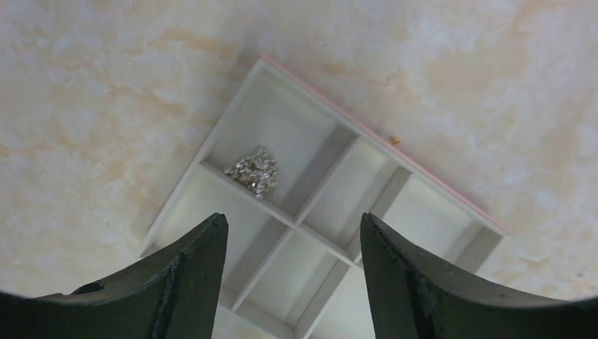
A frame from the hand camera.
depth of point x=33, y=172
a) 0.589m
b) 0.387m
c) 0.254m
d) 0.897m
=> c
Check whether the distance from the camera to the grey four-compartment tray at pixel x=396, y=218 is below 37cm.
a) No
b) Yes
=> b
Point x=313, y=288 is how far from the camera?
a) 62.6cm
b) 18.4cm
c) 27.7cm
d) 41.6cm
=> c
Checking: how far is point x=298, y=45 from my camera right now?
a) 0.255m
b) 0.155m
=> a
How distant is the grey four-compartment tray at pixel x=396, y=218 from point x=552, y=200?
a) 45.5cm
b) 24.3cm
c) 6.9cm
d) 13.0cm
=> d
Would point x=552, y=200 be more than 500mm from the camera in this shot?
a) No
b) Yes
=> a
